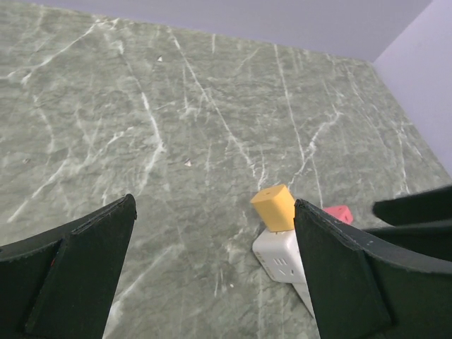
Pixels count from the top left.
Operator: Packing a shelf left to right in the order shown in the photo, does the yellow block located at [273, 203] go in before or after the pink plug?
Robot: Before.
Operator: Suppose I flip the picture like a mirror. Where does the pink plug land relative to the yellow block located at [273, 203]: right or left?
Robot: Left.
